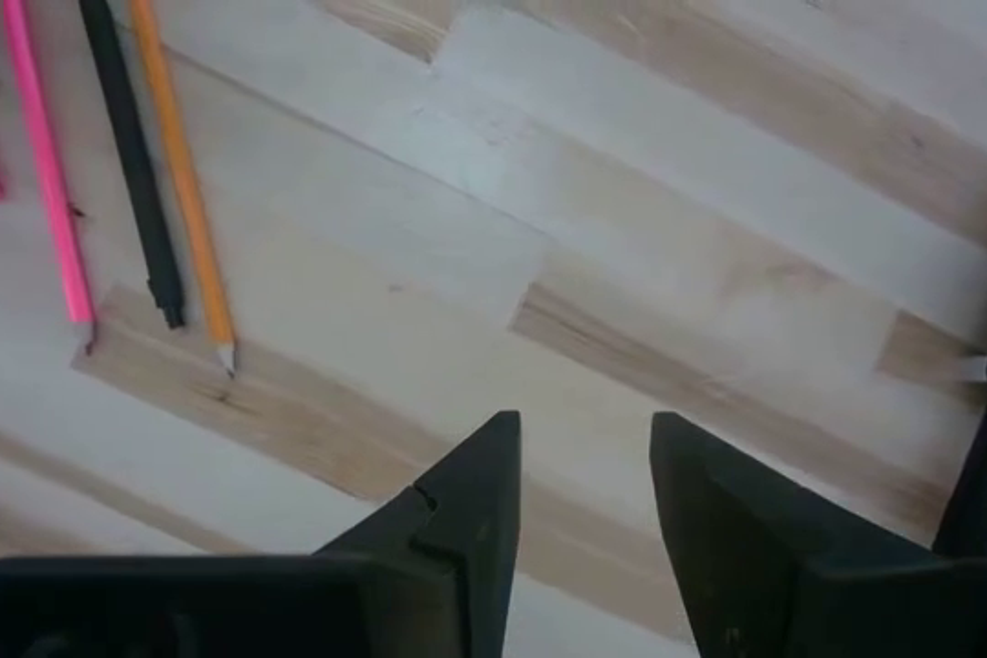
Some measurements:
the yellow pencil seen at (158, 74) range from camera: 24.1 centimeters
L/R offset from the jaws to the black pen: left: 15.8 centimeters
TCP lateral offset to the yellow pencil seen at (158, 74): left: 16.4 centimeters
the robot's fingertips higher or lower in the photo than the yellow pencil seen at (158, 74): lower
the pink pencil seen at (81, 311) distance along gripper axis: 12.7 centimeters
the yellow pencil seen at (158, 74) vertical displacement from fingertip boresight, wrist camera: up: 7.1 centimeters
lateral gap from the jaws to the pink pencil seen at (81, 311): left: 19.1 centimeters
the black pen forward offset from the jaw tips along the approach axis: 13.4 centimeters
